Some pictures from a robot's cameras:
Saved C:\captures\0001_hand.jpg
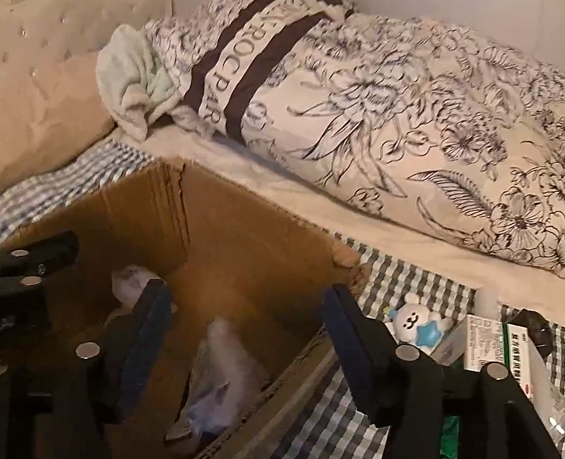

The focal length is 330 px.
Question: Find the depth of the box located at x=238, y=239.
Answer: Close to 0.310 m.

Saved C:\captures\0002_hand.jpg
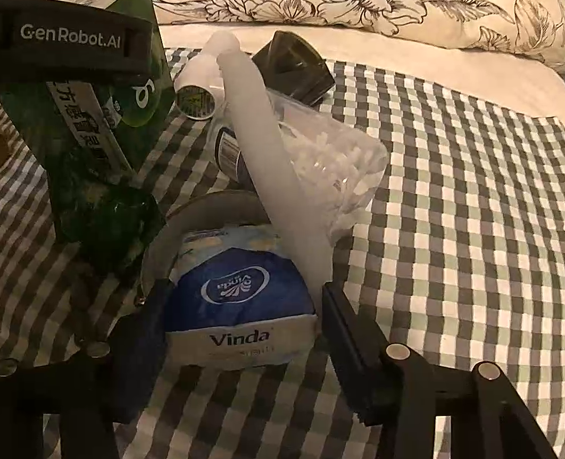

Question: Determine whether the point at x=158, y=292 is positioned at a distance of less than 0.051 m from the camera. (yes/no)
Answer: no

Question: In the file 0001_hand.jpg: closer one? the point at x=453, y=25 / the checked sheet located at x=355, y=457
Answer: I'd say the checked sheet located at x=355, y=457.

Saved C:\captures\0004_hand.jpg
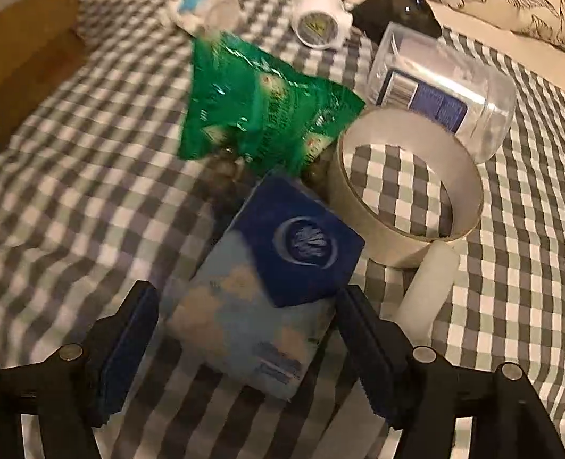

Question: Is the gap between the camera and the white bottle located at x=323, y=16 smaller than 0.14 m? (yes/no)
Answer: no

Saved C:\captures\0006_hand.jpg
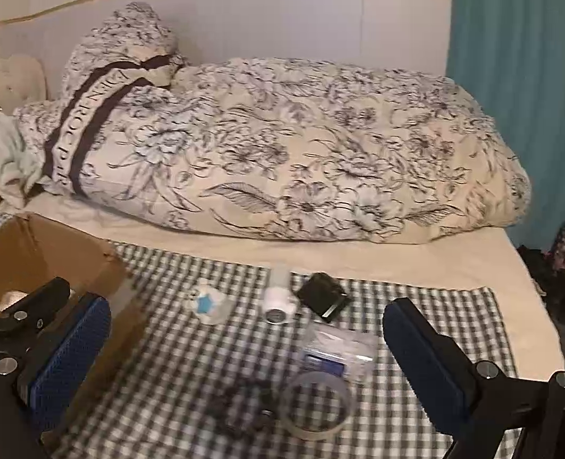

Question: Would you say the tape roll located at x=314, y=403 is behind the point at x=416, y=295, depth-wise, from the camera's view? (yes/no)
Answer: no

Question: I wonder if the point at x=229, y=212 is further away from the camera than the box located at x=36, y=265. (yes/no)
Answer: yes

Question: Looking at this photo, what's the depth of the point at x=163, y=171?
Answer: 0.566 m or so.

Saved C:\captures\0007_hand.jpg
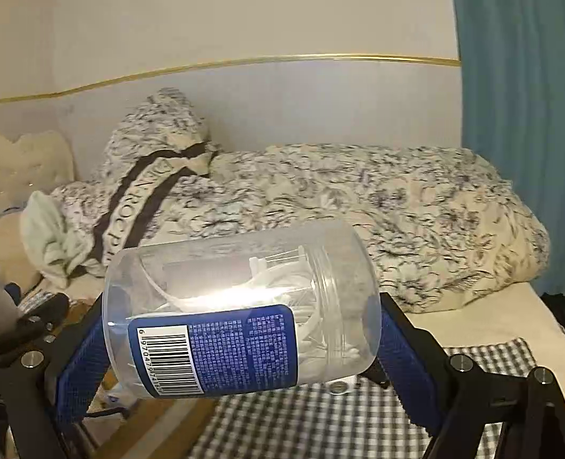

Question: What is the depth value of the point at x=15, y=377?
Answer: Around 0.060 m.

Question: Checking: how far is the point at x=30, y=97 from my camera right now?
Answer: Somewhere near 1.297 m.

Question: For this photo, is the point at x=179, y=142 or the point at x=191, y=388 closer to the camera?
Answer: The point at x=191, y=388, I think.

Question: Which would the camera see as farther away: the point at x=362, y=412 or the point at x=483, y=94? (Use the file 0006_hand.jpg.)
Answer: The point at x=483, y=94.

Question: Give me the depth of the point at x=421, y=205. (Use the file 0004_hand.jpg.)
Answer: Looks like 0.170 m.

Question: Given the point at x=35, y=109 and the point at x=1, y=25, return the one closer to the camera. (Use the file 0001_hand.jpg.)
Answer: The closer one is the point at x=35, y=109.

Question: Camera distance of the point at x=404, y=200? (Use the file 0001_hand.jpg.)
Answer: The depth is 0.438 m.

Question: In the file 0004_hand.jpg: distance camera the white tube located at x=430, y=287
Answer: Approximately 0.124 m.

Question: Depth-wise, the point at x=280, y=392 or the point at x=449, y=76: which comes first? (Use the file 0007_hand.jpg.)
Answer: The point at x=280, y=392 is closest.

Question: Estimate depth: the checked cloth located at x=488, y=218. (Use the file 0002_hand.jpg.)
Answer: 0.190 m or so.

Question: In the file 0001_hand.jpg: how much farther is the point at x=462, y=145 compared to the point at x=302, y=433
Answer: It's 0.144 m farther away.

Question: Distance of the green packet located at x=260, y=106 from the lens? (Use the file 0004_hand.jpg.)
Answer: Looks like 0.141 m.

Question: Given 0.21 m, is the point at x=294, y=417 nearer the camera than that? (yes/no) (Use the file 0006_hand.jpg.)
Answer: no

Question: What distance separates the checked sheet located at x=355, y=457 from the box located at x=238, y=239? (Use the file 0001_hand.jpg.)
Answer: My estimate is 0.240 m.

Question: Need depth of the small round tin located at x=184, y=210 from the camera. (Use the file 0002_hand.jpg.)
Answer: Roughly 0.164 m.

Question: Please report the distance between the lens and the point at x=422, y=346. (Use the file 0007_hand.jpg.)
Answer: Close to 0.088 m.

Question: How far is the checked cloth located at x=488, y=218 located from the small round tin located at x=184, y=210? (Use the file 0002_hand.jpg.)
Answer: Roughly 0.191 m in a straight line.

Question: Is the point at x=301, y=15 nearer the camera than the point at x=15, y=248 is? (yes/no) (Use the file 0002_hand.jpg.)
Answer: no

